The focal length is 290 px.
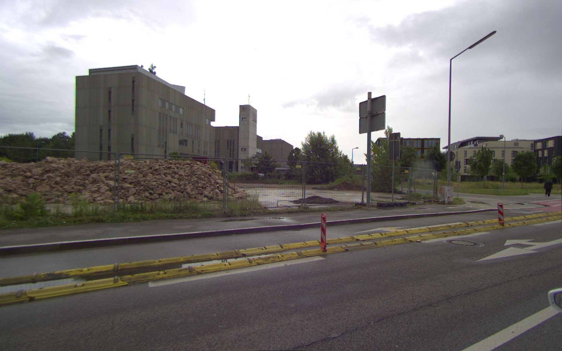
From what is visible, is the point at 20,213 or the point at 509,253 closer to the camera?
the point at 509,253

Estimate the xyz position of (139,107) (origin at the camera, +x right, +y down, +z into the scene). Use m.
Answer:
(-33.09, -15.52, 66.30)

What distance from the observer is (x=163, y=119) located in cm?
7486

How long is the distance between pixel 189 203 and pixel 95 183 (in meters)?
7.25

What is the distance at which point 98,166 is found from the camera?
15.7m

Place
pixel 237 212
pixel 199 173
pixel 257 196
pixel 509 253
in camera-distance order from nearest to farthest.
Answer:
pixel 509 253
pixel 237 212
pixel 257 196
pixel 199 173

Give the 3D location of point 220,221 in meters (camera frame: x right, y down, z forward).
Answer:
(-1.92, 1.28, 8.82)

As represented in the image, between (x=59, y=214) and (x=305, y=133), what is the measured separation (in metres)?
43.2

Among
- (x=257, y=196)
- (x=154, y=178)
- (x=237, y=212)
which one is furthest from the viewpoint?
(x=154, y=178)

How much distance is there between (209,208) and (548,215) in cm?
1307

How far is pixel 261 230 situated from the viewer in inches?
327

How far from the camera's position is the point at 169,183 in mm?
14977

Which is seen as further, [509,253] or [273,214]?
[273,214]

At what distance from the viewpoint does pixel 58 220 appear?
7821 millimetres

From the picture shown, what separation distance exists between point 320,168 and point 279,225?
36729mm

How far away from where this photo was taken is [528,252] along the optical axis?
5747mm

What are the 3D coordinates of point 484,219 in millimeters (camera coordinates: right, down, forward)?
(7171, 1437, 10250)

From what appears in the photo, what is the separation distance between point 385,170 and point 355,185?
153 inches

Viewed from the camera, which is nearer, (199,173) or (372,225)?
(372,225)

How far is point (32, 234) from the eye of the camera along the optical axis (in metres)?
6.50

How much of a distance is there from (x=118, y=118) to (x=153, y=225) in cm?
6988

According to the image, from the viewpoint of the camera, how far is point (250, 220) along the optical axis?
9.14 meters

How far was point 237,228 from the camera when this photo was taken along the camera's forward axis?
26.2ft
